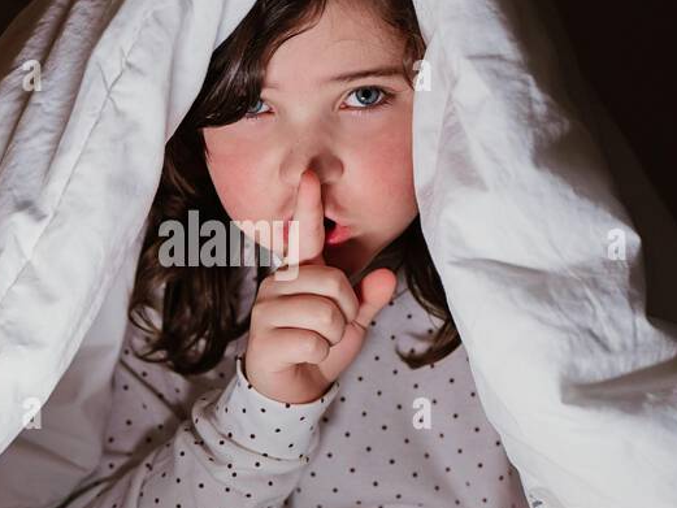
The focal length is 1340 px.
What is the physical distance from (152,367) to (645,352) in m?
0.40

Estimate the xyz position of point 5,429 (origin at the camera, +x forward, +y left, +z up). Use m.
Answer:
(0.73, 0.18, -0.10)

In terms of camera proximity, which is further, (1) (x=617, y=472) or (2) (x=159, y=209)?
(2) (x=159, y=209)

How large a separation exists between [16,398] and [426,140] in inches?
10.9

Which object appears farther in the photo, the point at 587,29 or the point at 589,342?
the point at 587,29

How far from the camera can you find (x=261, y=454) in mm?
844

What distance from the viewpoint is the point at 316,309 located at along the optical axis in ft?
2.69

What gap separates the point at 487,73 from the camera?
0.75 m

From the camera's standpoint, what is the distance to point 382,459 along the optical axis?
95cm

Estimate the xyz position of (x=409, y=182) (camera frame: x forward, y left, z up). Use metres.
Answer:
(0.87, -0.05, 0.05)

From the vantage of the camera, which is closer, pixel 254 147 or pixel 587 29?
pixel 254 147

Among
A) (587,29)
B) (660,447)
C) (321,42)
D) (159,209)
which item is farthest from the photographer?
(587,29)

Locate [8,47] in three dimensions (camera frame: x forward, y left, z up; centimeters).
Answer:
(83, 21, 13)

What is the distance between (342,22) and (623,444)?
12.4 inches

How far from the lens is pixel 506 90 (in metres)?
0.74

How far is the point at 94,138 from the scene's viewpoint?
29.6 inches

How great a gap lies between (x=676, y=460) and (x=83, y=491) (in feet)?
1.47

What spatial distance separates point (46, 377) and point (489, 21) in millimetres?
315

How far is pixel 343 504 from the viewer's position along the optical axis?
94 centimetres

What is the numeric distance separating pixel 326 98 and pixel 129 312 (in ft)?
0.74

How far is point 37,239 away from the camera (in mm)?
734

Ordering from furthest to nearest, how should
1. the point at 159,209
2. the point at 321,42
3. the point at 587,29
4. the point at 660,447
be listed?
the point at 587,29 > the point at 159,209 > the point at 321,42 > the point at 660,447

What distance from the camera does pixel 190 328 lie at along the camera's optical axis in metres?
0.97
